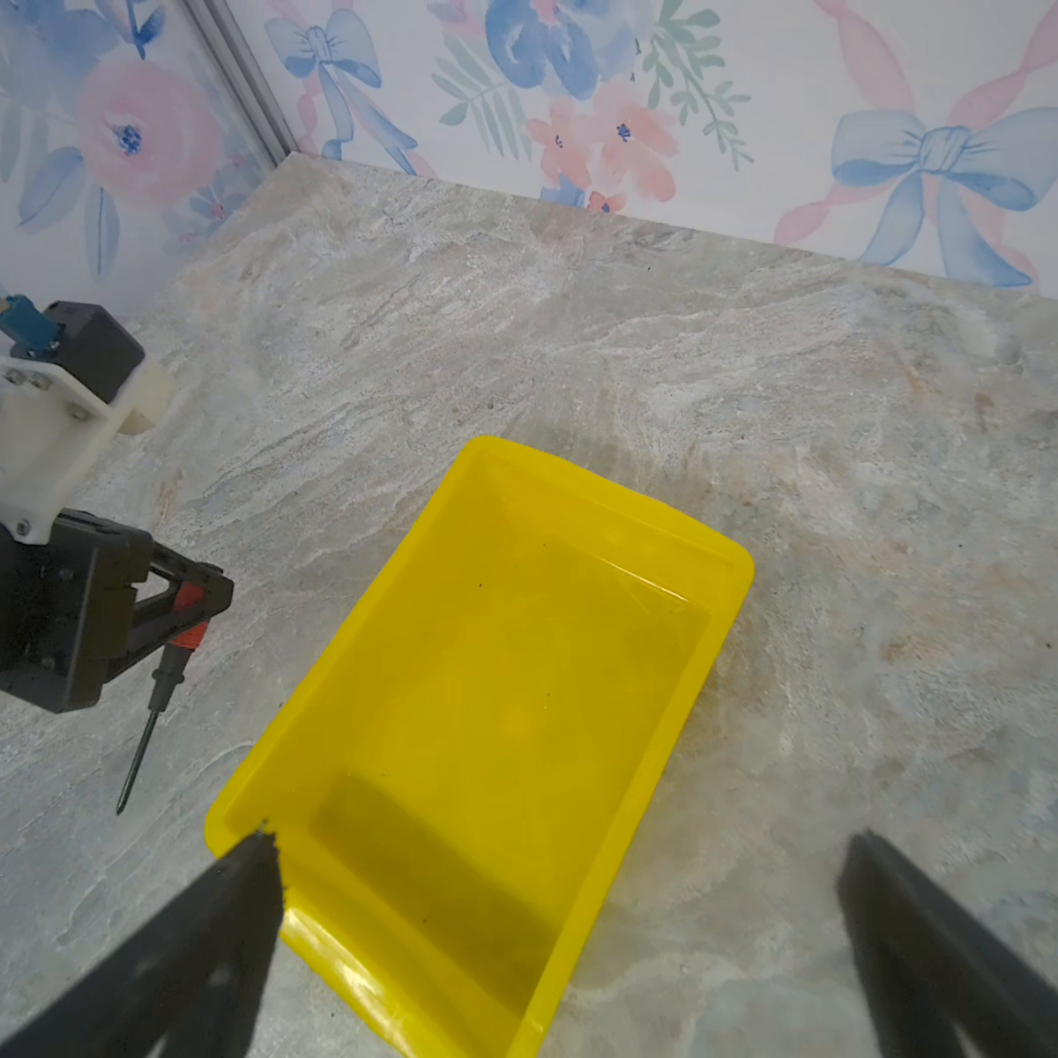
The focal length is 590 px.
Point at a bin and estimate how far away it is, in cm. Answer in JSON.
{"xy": [510, 715], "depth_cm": 34.8}
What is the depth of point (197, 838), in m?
0.351
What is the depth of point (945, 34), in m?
0.359
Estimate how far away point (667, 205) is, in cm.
53.3
